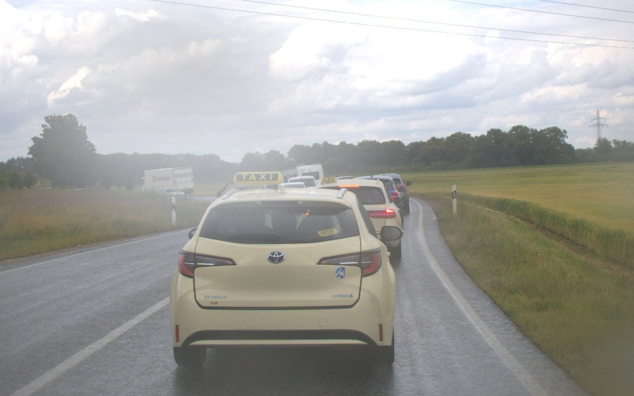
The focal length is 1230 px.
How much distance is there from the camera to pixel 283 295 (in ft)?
28.8

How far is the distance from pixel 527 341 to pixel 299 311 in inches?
140

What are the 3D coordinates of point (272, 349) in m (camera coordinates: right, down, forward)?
(-0.32, 1.08, 8.76)

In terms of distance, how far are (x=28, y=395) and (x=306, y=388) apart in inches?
78.7

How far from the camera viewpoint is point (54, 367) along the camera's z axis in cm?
1019

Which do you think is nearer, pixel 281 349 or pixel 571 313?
pixel 281 349

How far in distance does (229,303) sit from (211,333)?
0.80ft

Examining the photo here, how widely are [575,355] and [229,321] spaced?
3.33 meters

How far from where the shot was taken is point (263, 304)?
344 inches

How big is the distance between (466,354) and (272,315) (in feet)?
9.00

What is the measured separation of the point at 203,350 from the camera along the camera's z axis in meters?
8.74

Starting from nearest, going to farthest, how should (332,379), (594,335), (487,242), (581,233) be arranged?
(332,379) < (594,335) < (487,242) < (581,233)

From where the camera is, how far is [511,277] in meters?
18.3

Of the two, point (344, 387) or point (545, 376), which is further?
point (545, 376)

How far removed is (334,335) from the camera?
8.66 meters

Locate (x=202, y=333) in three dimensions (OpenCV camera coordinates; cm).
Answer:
(-81, 96, 874)

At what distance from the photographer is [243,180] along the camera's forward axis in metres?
10.1

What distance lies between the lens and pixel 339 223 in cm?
943

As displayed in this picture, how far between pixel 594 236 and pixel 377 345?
25.9 metres

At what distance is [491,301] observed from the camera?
15.4 meters

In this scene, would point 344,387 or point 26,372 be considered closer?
point 344,387

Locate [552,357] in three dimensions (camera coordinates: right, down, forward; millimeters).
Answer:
(2061, 1386, 10708)

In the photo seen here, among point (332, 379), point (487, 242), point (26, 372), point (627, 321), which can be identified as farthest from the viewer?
point (487, 242)
